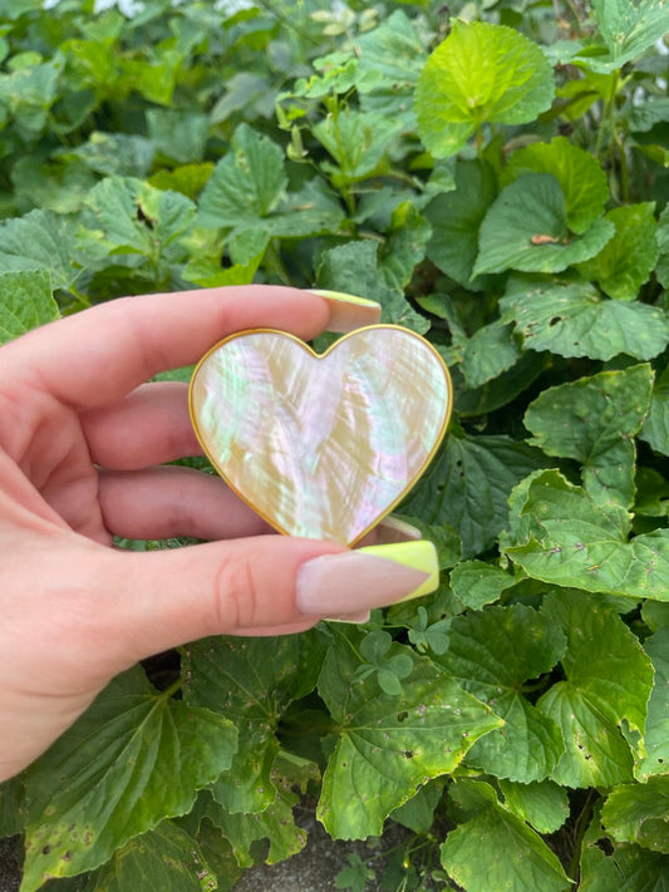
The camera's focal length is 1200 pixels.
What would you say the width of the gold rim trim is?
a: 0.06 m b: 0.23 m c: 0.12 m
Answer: a
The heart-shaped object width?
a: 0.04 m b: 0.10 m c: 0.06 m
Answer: c
